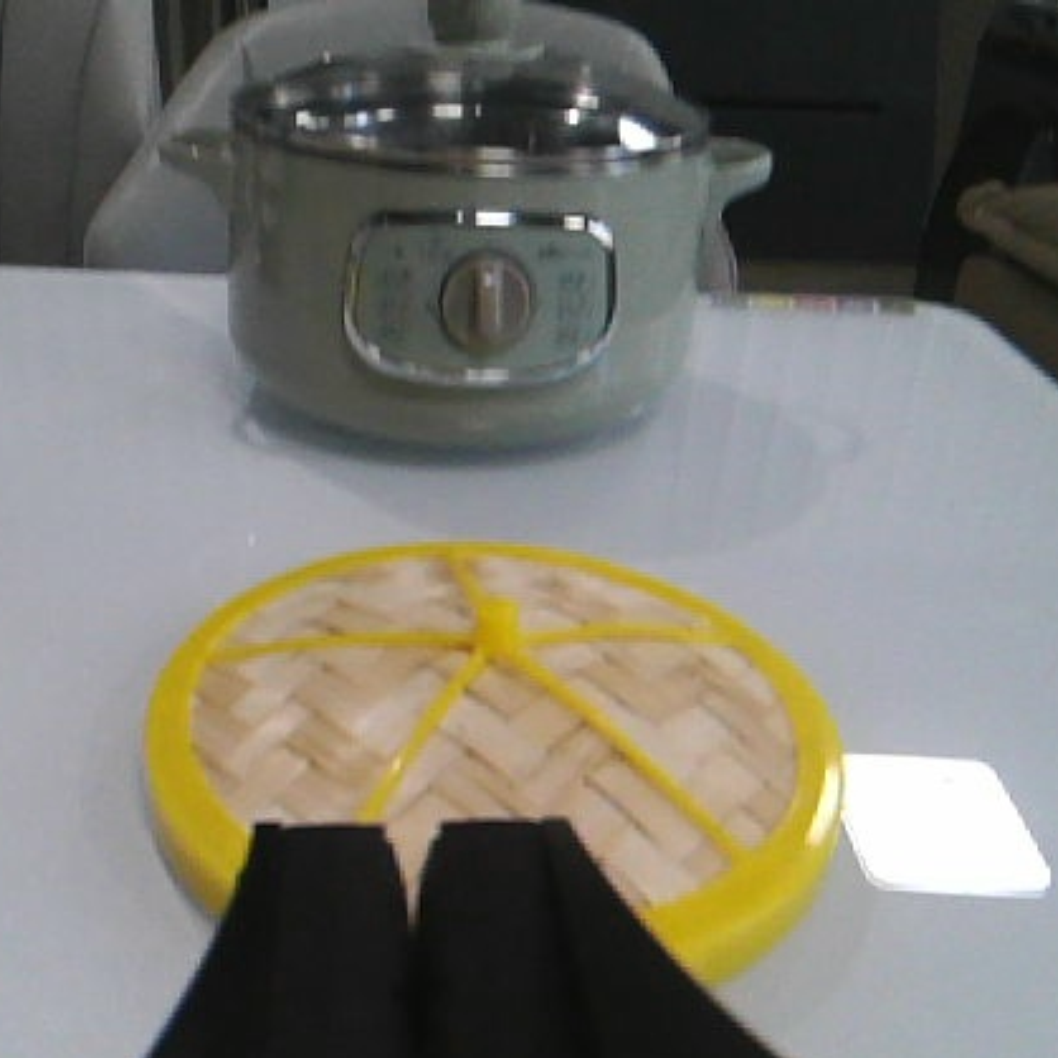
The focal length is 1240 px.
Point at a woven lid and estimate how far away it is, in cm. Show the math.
Position in the image: (421, 684)
Edge pixels: (152, 696), (836, 794)
Apparent span = sqrt((836 - 152)**2 + (794 - 696)**2) = 691 px
Actual span ~ 21.2 cm
Distance = focal length * actual span / apparent span = 1240 * 21.2 / 691 = 38.0 cm
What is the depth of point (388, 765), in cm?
35.5
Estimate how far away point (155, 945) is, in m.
0.336
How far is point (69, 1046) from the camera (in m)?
0.307
